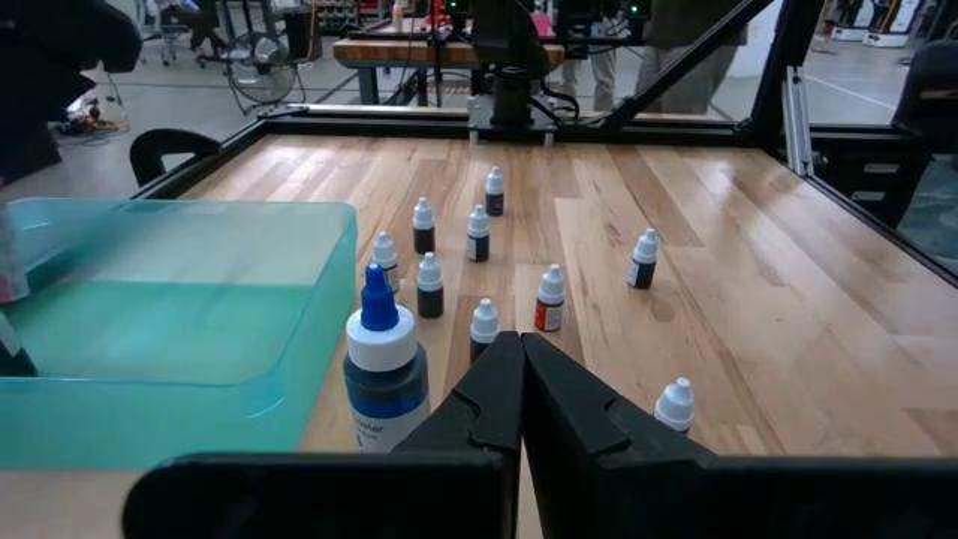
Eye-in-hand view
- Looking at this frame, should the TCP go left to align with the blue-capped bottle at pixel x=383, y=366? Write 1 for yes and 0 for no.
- 1
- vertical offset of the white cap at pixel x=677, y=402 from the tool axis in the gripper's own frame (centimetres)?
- down 8.2 centimetres
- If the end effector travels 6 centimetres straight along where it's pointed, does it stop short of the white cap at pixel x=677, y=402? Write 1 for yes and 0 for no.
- 1
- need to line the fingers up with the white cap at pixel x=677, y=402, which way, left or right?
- right
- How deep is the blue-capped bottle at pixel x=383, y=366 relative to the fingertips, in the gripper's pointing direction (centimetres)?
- 6.4 centimetres
